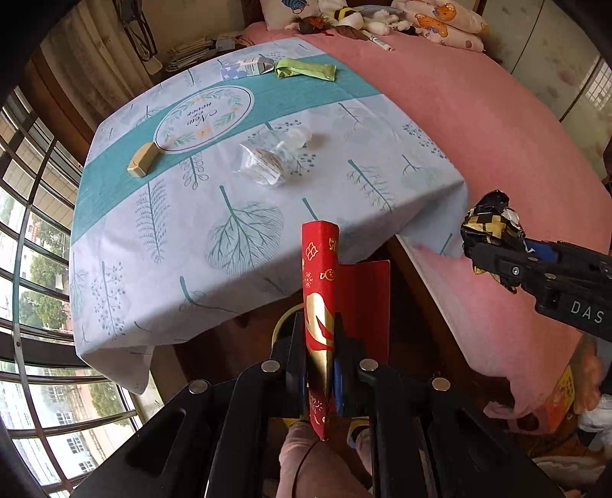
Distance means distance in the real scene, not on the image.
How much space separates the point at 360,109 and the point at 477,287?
0.436 meters

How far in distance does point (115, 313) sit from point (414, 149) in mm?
519

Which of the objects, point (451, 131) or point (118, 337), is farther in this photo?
point (451, 131)

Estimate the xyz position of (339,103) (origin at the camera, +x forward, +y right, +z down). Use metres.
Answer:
(0.363, 0.044, -0.283)

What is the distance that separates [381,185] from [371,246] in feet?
0.319

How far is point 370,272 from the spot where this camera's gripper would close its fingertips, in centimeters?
4.3

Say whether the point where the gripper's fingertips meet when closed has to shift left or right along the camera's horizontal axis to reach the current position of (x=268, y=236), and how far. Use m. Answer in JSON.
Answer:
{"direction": "left", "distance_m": 0.055}

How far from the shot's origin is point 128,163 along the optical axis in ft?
1.107

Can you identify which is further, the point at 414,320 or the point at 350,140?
the point at 414,320

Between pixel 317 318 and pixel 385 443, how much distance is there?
0.178 feet

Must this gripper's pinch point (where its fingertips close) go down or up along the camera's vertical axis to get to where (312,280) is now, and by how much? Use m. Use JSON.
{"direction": "up", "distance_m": 0.026}

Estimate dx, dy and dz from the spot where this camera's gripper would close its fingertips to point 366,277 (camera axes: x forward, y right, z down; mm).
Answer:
(7, 30, -24)

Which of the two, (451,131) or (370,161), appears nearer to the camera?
(370,161)

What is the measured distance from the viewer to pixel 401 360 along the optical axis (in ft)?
2.833

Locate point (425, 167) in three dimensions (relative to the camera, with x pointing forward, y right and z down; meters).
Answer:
(0.314, 0.168, -0.138)

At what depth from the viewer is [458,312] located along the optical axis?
1.713 ft

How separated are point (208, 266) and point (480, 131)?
859 mm

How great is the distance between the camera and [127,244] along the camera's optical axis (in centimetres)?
27.8

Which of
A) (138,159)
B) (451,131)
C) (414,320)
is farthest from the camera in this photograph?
(414,320)

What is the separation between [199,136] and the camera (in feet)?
1.123

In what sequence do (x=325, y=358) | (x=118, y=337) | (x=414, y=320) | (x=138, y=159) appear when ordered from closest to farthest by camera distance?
(x=325, y=358)
(x=118, y=337)
(x=138, y=159)
(x=414, y=320)

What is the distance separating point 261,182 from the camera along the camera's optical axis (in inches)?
11.78

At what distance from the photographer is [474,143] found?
0.537 meters

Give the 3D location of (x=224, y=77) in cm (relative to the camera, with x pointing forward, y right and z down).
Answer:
(40.1, -21.2, -42.4)

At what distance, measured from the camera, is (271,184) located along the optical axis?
298 mm

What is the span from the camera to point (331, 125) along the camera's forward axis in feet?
1.115

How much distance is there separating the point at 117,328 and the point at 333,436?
0.870 m
